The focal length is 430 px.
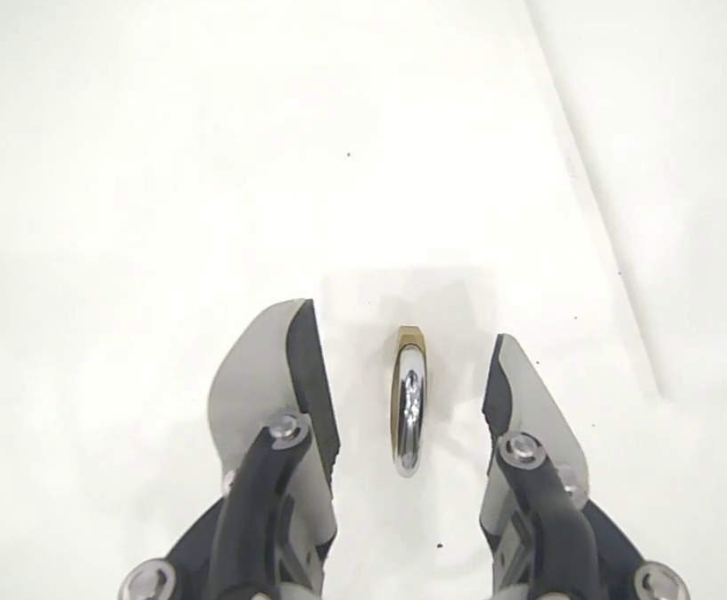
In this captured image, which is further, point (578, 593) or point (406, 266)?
point (406, 266)

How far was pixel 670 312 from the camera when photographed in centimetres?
18.5

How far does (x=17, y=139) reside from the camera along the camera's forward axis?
0.698 feet

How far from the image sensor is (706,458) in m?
0.185

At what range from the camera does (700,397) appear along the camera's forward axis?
184mm

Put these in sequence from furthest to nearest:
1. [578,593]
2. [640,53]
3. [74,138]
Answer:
[74,138] > [640,53] > [578,593]

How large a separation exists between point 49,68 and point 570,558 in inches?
10.75

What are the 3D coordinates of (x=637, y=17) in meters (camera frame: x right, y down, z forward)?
(0.122, -0.127, 0.185)

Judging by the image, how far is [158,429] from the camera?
210 mm

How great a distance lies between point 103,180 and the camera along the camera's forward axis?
21.0 cm

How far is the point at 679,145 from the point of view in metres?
0.184

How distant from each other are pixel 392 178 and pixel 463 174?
0.032 m

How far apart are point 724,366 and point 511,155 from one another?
145 millimetres

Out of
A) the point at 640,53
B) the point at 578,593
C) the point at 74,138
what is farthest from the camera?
the point at 74,138

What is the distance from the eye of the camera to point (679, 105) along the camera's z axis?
0.184m

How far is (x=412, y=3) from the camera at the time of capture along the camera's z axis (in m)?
0.195

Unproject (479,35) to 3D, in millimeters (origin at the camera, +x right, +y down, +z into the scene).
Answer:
(51, -116, 192)

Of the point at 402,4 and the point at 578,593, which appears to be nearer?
the point at 578,593

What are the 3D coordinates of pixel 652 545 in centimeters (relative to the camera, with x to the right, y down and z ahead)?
(14.8, 12.5, 18.8)

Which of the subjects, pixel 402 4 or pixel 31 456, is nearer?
pixel 402 4

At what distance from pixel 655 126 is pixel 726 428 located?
5.89 inches

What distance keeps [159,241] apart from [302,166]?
7.4cm

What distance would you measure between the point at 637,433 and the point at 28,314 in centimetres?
30.0
